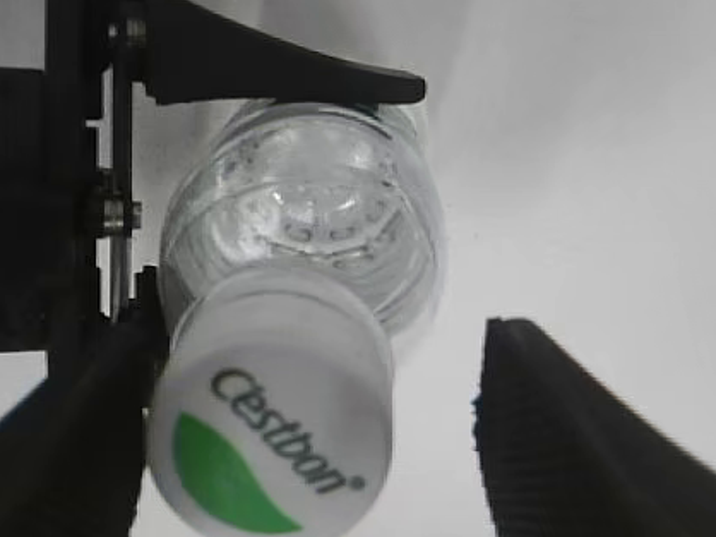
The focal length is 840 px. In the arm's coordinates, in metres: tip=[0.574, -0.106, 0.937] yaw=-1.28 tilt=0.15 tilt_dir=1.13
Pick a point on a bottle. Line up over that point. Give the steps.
Bottle: at (278, 445)
Going straight down, the gripper lands at: (315, 386)
Error right in the picture ~ -0.003 m
Error up in the picture ~ 0.002 m
Picture right, in the arm's axes = (cos(yaw), sin(yaw)) = (cos(-1.28), sin(-1.28)) = (0.287, -0.958)
Picture up, in the arm's axes = (-sin(yaw), cos(yaw)) = (0.958, 0.287)
Move = error right * picture right + error up * picture up = -0.003 * (0.287, -0.958) + 0.002 * (0.958, 0.287) = (0.001, 0.003) m
Goal = tip + move = (0.574, -0.106) + (0.001, 0.003) = (0.575, -0.103) m
Distance to move = sqrt(0.001**2 + 0.003**2) = 0.003 m
Lined up already (within 0.02 m)? 0.003 < 0.02, so yes
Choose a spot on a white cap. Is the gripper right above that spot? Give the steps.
White cap: at (271, 407)
Going straight down, the gripper lands at: (315, 386)
Error right in the picture ~ -0.004 m
Error up in the picture ~ 0.007 m (as if seen from straight overhead; perspective puts the point's pixel below the landing spot)
Picture right, in the arm's axes = (cos(yaw), sin(yaw)) = (cos(-1.28), sin(-1.28)) = (0.287, -0.958)
Picture up, in the arm's axes = (-sin(yaw), cos(yaw)) = (0.958, 0.287)
Move = error right * picture right + error up * picture up = -0.004 * (0.287, -0.958) + 0.007 * (0.958, 0.287) = (0.006, 0.006) m
Goal = tip + move = (0.574, -0.106) + (0.006, 0.006) = (0.580, -0.100) m
Distance to move = sqrt(0.006**2 + 0.006**2) = 0.008 m
Lined up (within 0.02 m)? 0.008 < 0.02, so yes
